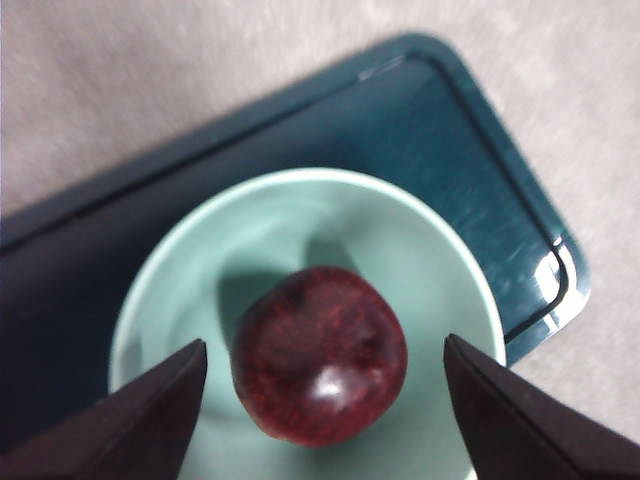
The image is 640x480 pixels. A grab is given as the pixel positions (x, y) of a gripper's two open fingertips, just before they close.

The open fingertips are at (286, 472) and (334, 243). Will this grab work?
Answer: Yes

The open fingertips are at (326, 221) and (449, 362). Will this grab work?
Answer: No

